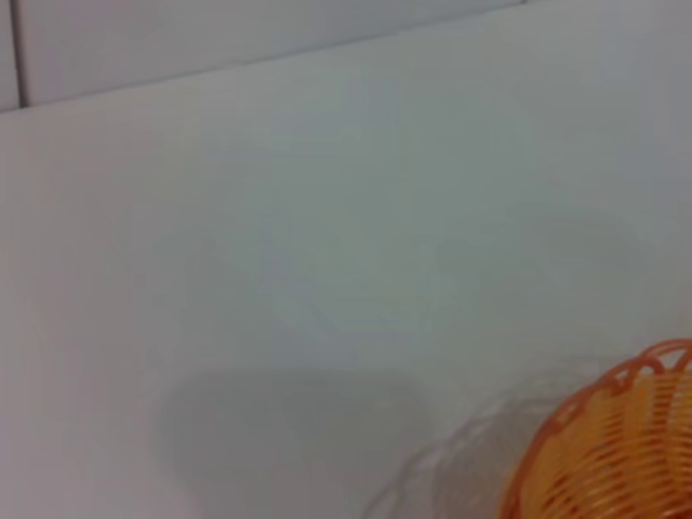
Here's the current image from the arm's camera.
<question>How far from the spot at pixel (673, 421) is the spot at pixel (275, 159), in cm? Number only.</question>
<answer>23.2</answer>
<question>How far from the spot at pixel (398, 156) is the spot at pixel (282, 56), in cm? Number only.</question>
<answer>10.1</answer>
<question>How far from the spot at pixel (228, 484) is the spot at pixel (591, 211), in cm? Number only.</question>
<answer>27.6</answer>
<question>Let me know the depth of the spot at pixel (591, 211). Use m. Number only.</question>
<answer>0.403</answer>
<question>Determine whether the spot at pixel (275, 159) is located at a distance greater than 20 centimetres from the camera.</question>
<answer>Yes</answer>
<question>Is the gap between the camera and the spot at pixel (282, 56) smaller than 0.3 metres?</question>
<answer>No</answer>
